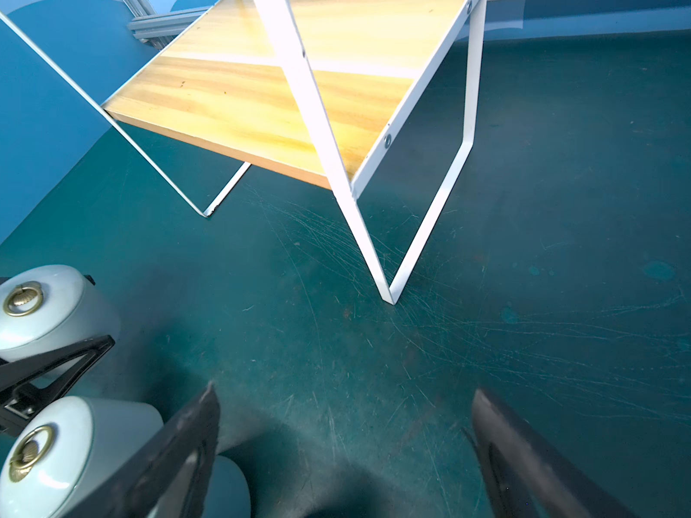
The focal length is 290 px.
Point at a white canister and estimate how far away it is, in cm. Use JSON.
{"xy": [47, 310], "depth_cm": 23.0}
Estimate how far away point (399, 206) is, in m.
0.332
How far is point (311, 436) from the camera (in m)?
0.243
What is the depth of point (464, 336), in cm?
24.8
